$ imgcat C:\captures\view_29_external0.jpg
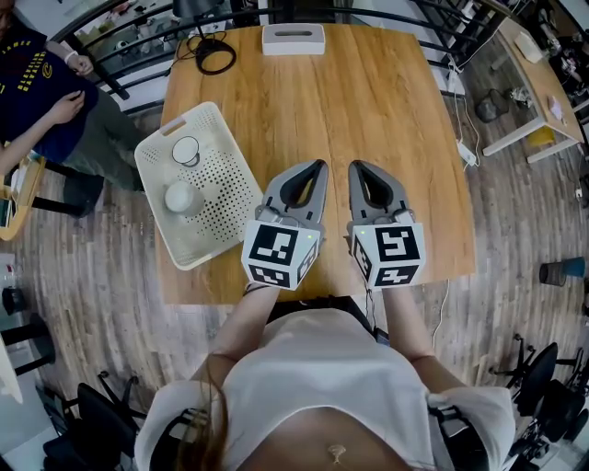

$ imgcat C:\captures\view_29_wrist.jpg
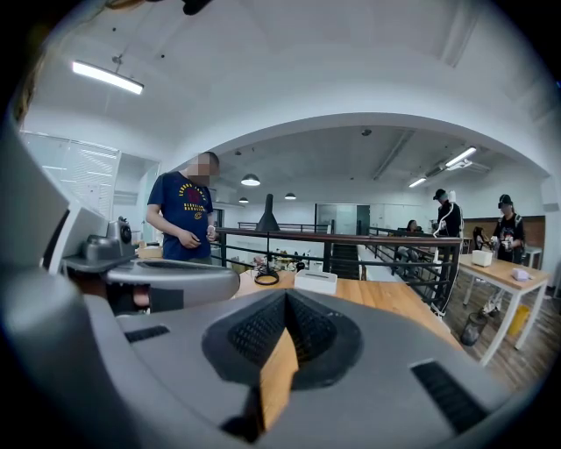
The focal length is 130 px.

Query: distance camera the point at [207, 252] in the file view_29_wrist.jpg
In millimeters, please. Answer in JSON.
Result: {"value_mm": 875}
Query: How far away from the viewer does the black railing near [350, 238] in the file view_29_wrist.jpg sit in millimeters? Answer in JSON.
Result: {"value_mm": 1039}
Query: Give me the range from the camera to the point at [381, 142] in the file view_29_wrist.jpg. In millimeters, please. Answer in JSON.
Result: {"value_mm": 2703}
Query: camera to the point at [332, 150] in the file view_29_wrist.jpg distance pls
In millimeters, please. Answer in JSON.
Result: {"value_mm": 3405}
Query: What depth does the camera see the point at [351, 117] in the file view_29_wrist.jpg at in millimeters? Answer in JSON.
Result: {"value_mm": 1008}
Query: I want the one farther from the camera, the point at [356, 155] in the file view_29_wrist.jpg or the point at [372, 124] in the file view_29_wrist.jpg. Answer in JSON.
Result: {"value": "point at [356, 155] in the file view_29_wrist.jpg"}
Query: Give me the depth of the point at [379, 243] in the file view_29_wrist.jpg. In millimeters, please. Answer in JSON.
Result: {"value_mm": 962}
